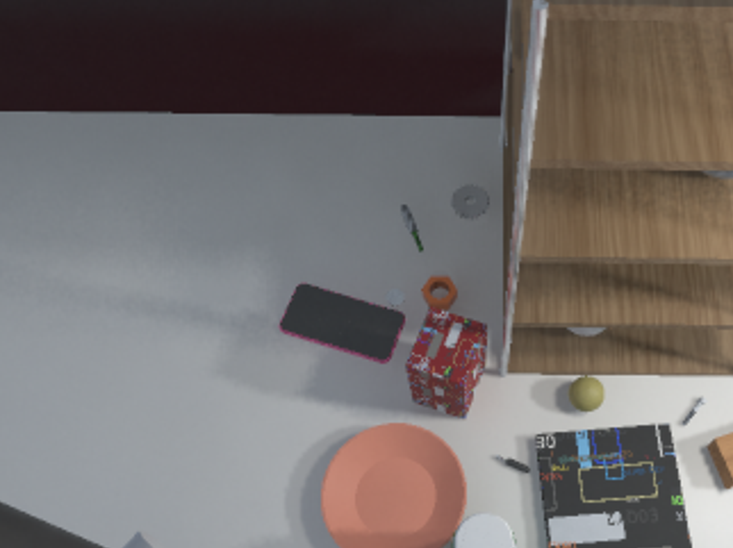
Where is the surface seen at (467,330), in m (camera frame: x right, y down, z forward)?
(0.110, 0.062, 0.879)

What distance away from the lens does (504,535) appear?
771 mm

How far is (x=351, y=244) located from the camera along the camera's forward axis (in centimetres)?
108.7

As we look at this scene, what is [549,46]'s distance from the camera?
624 millimetres

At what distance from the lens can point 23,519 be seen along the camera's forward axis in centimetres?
60.2

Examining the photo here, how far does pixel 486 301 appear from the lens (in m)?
1.028

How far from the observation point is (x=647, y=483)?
0.884 metres

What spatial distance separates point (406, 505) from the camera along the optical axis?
3.024ft

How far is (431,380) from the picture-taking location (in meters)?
0.880

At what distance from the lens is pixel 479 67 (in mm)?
1269

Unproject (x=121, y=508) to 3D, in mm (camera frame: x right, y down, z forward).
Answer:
(-270, 265, 967)
